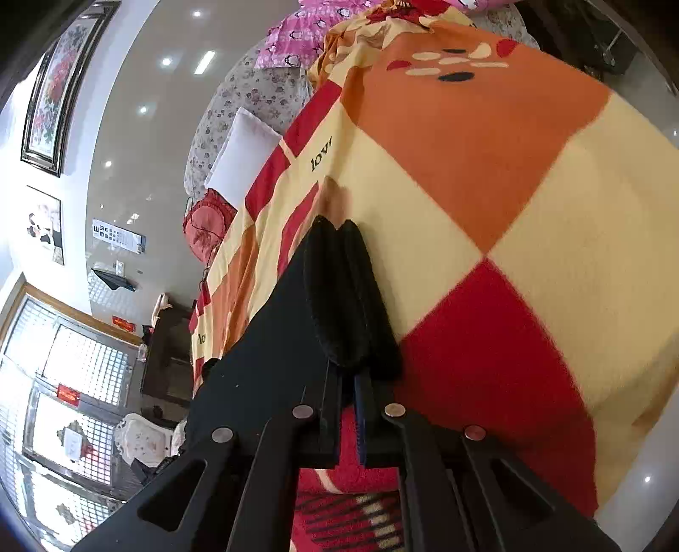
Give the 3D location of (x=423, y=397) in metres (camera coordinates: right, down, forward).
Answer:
(0.032, 0.043, 0.097)

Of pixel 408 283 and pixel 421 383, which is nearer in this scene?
pixel 421 383

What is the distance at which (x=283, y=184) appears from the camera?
1.181 ft

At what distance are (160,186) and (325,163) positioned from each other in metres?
1.543

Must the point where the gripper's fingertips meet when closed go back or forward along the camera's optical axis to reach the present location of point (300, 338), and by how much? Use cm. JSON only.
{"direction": "forward", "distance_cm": 3.1}

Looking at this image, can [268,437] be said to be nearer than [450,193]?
Yes

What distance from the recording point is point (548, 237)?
0.067 metres

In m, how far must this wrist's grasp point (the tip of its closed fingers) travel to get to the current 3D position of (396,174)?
0.121

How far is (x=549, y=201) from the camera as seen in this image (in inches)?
2.65

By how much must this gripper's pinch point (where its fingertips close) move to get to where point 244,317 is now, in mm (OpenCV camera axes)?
(-140, -1, 215)

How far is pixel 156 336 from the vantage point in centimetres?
166.3

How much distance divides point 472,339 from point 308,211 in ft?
0.763

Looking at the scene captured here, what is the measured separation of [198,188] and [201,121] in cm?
33.1

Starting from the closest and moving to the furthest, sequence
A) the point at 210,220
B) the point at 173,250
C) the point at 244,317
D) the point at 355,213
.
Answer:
the point at 355,213, the point at 244,317, the point at 210,220, the point at 173,250

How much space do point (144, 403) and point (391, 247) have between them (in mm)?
2393

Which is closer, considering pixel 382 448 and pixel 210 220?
pixel 382 448

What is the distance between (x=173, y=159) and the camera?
1120 millimetres

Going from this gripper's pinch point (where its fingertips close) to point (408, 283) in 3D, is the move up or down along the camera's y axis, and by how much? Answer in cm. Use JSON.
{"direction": "up", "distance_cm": 4.1}

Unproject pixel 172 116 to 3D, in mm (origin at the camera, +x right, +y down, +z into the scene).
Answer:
(-930, -945, 938)

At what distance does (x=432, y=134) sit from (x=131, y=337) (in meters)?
3.139

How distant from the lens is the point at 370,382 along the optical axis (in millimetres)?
93

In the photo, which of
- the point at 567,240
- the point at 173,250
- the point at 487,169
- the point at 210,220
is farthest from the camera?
the point at 173,250

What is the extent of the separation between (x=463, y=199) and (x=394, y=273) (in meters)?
0.052

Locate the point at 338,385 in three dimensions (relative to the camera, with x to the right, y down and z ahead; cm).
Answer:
(-0.3, 3.5, 9.5)

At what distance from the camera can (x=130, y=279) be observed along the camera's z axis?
1.671 meters

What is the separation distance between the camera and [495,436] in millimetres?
66

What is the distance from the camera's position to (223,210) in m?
0.976
